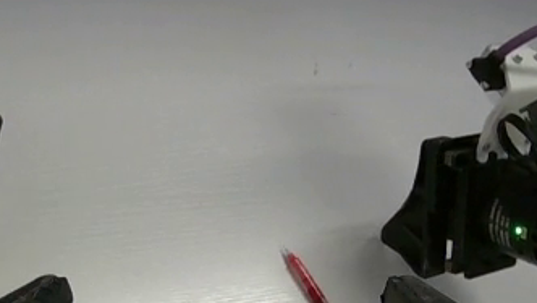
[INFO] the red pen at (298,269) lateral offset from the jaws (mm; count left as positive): -43
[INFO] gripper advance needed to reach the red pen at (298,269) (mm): 189
